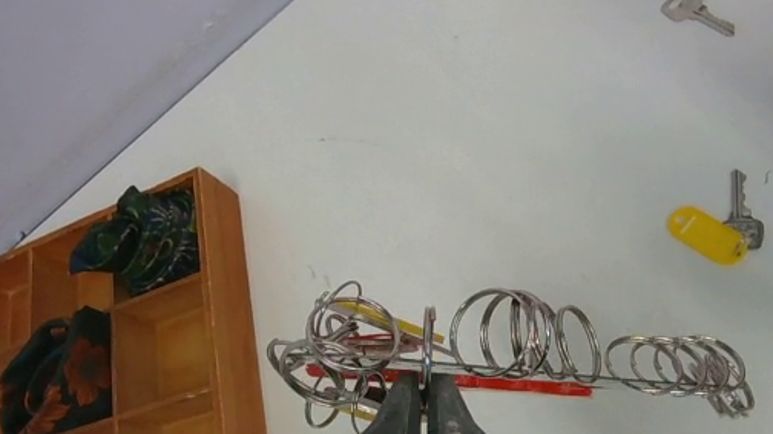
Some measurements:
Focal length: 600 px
| the yellow key at column 695, row 227 width | 2cm |
| the silver key at column 686, row 5 depth estimate | 40cm |
| real length of the yellow key at column 695, row 227 | 5cm |
